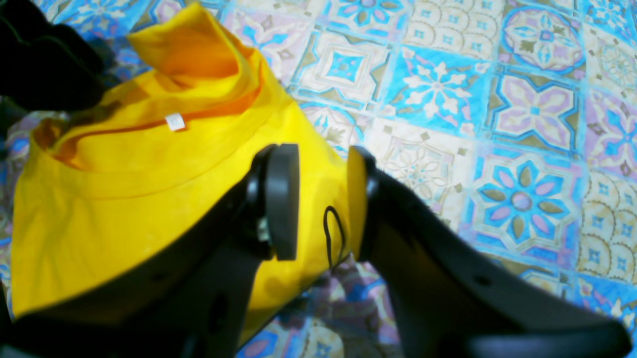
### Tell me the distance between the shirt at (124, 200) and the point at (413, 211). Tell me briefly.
Roughly 22.3 centimeters.

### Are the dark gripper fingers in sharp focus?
No, the gripper fingers look blurry.

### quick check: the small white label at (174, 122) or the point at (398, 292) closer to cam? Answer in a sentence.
It looks like the point at (398, 292) is nearer.

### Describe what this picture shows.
A yellow garment lies crumpled on a surface with a colourful tile pattern, with dark gripper fingers in the foreground and a black object at the upper left.

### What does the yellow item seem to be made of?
Fabric

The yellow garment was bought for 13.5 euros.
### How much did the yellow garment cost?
13.5 euros

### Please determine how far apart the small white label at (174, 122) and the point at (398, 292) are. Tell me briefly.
About 22.2 centimeters, straight-line.

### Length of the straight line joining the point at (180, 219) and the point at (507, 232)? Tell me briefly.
About 25.3 centimeters, straight-line.

